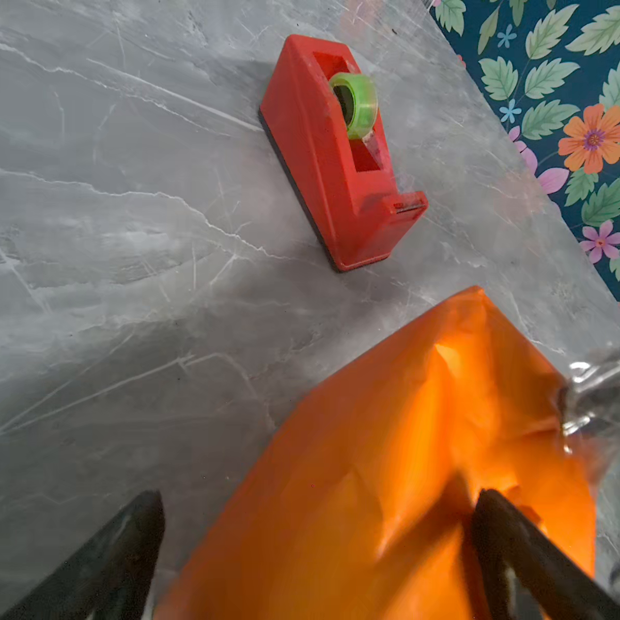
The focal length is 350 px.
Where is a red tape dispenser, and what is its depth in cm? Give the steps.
Pixel: (321, 119)
Edges: (287, 171), (382, 125)
Size in the image = √((382 − 287)² + (171 − 125)²) = 106 px
Real size ≈ 7.8 cm
Depth = focal length × real size ÷ size in the image = 350 × 7.8 ÷ 106 = 25.8 cm
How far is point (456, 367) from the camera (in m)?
0.103
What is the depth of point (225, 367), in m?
0.203
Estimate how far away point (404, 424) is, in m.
0.089
